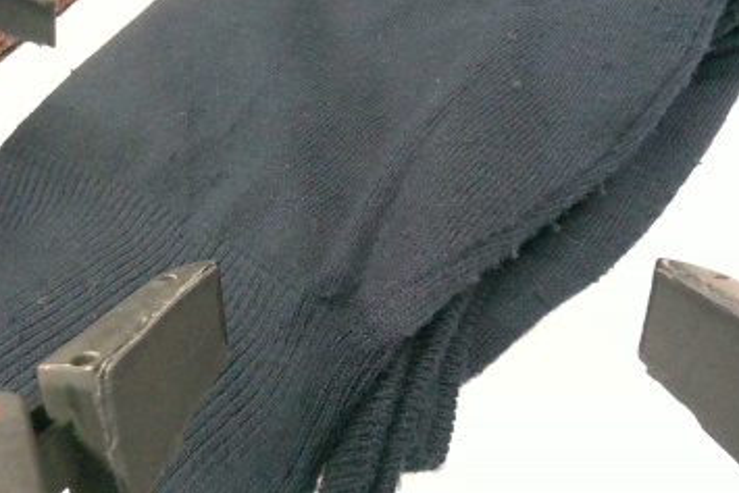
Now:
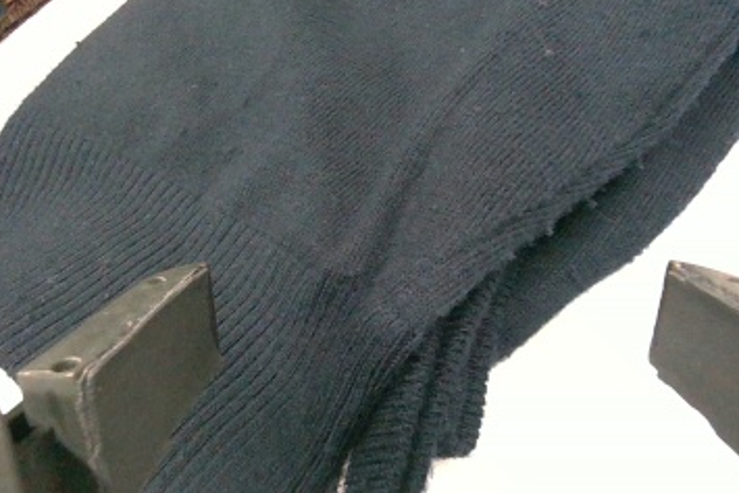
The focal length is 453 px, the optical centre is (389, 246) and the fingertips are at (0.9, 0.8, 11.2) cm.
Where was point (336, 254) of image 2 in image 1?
[314, 276]
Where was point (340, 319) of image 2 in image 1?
[317, 338]
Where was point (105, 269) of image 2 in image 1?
[94, 290]
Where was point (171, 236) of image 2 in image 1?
[159, 257]
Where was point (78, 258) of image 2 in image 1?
[68, 279]
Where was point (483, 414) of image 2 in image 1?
[453, 429]
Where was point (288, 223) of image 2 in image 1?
[270, 246]
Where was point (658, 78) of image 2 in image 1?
[618, 108]
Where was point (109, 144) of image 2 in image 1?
[100, 168]
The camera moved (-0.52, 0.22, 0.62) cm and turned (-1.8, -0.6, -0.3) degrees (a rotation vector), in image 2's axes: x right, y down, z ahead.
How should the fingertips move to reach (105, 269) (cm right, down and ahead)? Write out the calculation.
Same point in image 1: (94, 290)
Lens distortion: small
With the camera's turn undone = (94, 290) rotated by (1.8, 0.6, 0.3) degrees = (101, 274)
Parallax in y = 274 - 269 = 5 px, too small to triangulate
Estimated depth: about 15.1 cm
Right of the camera = (x - centre x) * depth / focal length = (105 - 389) * 15.1 / 453 = -9.5 cm
Down from the camera = (y - centre y) * depth / focal length = (269 - 246) * 15.1 / 453 = 0.8 cm
Offset = (right, down, depth) - fingertips = (-9.5, 0.8, 15.1) - (0.9, 0.8, 11.2) = (-10.4, 0.0, 3.9) cm
Between the fingers? no
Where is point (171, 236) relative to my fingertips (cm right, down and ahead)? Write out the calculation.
Same point in image 1: (159, 257)
Lens distortion: small
With the camera's turn undone = (159, 257) rotated by (1.8, 0.6, 0.3) degrees = (165, 242)
Parallax in x = 165 - 171 = -6 px, too small to triangulate
Estimated depth: about 15.7 cm
Right of the camera = (x - centre x) * depth / focal length = (171 - 389) * 15.7 / 453 = -7.6 cm
Down from the camera = (y - centre y) * depth / focal length = (236 - 246) * 15.7 / 453 = -0.3 cm
Offset = (right, down, depth) - fingertips = (-7.6, -0.3, 15.7) - (0.9, 0.8, 11.2) = (-8.5, -1.1, 4.5) cm
Between the fingers? no
